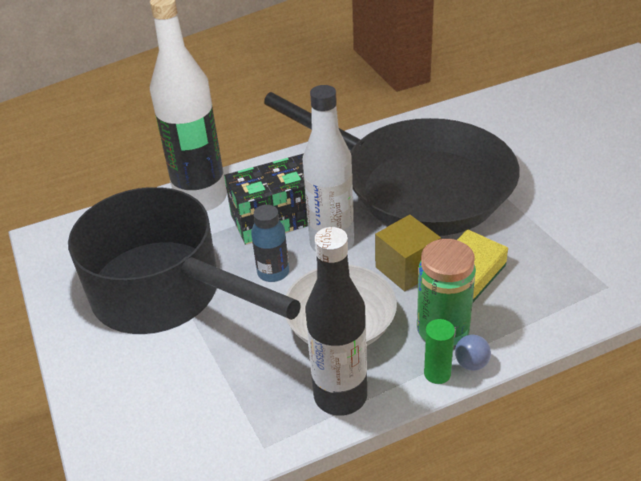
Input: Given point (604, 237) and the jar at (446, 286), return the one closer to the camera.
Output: The jar at (446, 286) is closer to the camera.
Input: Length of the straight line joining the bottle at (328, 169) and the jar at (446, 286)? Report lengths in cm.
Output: Estimated: 21.1 centimetres.
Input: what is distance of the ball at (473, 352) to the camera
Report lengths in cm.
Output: It's roughly 88.3 centimetres from the lens.
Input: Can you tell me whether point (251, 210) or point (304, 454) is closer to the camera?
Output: That's point (304, 454).
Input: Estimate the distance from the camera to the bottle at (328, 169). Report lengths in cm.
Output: Close to 96.9 centimetres.
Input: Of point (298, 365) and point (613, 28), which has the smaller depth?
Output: It's point (298, 365).
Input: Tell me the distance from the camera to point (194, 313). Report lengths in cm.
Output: Roughly 98.9 centimetres from the viewpoint.
